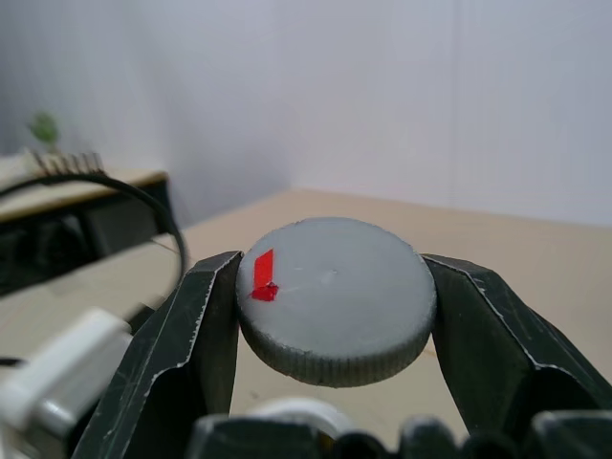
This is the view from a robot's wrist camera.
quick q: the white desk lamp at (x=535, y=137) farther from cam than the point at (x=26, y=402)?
This photo doesn't show any white desk lamp.

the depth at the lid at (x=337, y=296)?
Maybe 3.3 inches.

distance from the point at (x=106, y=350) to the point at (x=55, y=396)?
Close to 0.8 inches.

